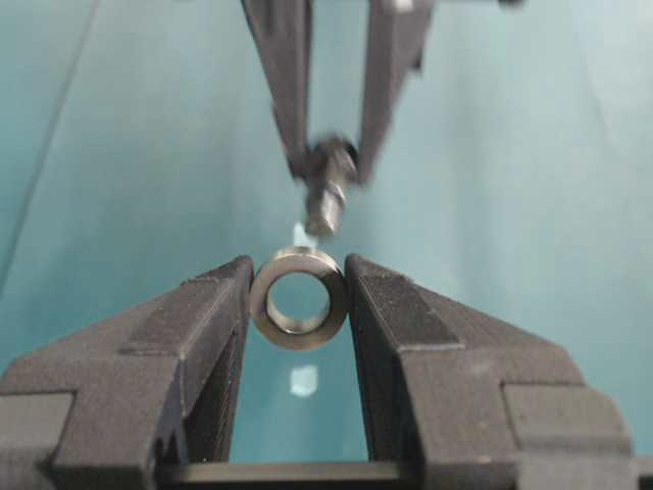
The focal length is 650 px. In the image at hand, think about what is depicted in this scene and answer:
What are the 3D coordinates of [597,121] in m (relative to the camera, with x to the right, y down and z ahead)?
(0.194, -0.081, 0.444)

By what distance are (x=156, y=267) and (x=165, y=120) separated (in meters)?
0.111

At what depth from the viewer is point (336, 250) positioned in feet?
1.181

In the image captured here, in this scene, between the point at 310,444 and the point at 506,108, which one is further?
the point at 506,108

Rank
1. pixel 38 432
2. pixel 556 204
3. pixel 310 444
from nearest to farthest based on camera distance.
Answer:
1. pixel 38 432
2. pixel 310 444
3. pixel 556 204

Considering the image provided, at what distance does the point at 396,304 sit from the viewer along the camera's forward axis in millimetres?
107

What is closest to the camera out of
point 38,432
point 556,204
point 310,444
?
point 38,432

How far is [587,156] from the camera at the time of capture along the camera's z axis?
0.422 meters

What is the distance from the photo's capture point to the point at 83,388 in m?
0.076

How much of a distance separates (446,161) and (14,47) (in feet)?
0.993

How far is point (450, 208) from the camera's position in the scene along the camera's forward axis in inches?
15.22

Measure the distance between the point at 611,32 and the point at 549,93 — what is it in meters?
0.106

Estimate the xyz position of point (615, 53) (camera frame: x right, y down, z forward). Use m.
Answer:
(0.230, -0.143, 0.492)

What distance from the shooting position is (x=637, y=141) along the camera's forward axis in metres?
0.436

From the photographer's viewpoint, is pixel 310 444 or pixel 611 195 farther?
pixel 611 195

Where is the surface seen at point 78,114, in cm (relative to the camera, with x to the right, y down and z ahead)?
(-14.9, -8.0, 41.0)

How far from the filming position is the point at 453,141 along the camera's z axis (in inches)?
16.57

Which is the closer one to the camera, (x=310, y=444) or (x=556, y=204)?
(x=310, y=444)

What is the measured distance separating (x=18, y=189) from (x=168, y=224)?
3.50 inches

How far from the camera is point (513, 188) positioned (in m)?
0.401

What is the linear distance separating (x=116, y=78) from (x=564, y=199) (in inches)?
11.79

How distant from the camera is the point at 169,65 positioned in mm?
443

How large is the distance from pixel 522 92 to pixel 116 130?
27.7 cm
